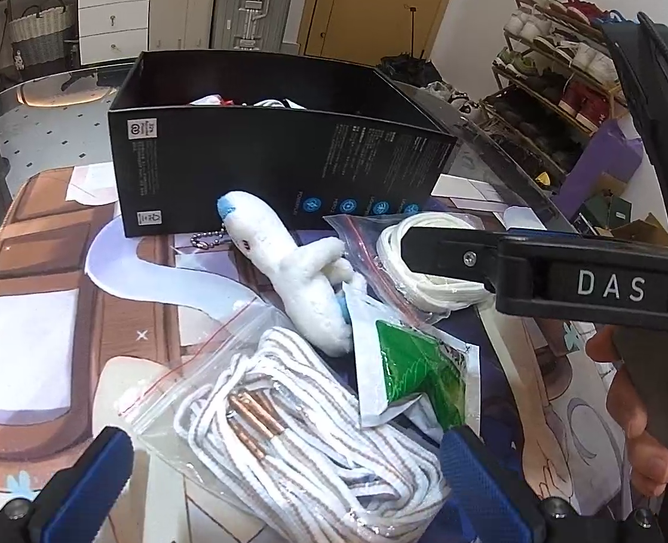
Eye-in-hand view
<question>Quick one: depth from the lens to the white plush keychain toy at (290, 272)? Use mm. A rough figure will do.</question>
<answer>143 millimeters</answer>
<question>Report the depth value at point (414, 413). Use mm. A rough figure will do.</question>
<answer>126 millimeters</answer>
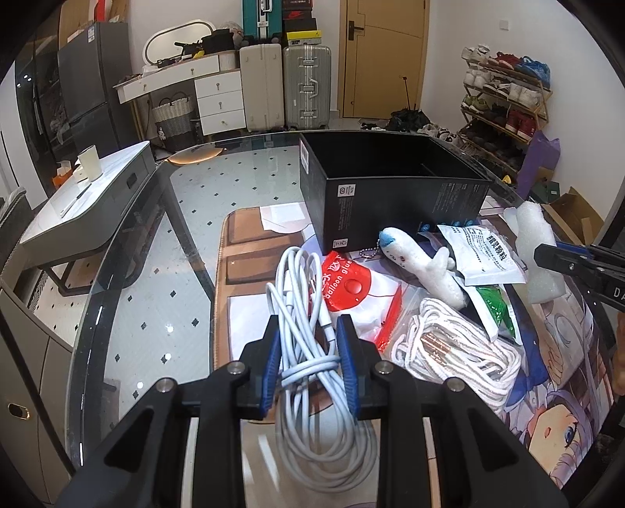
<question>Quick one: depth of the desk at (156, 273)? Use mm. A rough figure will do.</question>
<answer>214 millimeters</answer>
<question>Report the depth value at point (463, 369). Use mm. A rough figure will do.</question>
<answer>116 millimeters</answer>
